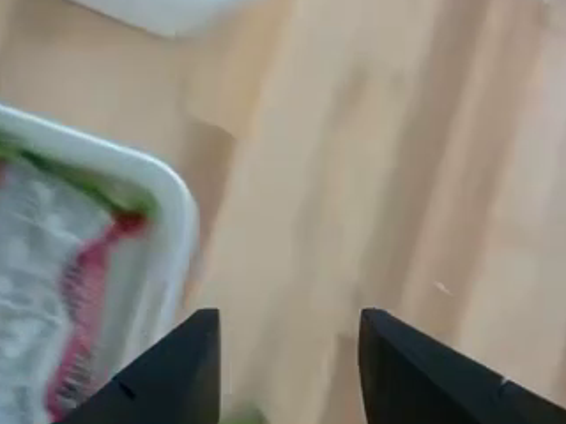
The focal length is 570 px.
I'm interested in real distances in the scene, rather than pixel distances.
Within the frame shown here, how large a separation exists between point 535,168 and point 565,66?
0.260 feet

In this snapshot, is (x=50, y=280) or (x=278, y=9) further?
(x=278, y=9)

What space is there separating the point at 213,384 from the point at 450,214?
0.309m

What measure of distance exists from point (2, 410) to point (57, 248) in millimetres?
70

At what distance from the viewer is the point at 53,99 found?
27.9cm

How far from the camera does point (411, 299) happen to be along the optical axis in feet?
1.173

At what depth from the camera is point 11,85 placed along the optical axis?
27.2 centimetres

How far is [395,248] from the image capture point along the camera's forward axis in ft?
1.167

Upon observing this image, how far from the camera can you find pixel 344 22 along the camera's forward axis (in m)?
0.351

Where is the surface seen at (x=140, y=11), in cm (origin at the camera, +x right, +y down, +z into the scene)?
(-6.8, -9.6, 27.2)

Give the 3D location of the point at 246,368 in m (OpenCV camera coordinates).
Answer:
(-0.020, 0.086, 0.311)

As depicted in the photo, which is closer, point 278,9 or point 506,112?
point 278,9

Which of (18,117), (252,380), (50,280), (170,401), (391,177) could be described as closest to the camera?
(170,401)

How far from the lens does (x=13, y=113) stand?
0.195 metres

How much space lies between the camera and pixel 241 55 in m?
0.322

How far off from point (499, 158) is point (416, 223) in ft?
0.262

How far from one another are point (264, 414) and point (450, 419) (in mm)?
261

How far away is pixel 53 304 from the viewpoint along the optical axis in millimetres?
227

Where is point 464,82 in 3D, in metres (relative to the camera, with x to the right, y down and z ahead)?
(0.116, -0.084, 0.385)

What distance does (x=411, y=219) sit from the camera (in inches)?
14.22

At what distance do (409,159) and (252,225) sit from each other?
0.112 m

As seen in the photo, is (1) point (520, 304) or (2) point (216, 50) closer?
(2) point (216, 50)

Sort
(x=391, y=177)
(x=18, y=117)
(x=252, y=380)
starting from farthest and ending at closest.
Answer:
1. (x=391, y=177)
2. (x=252, y=380)
3. (x=18, y=117)
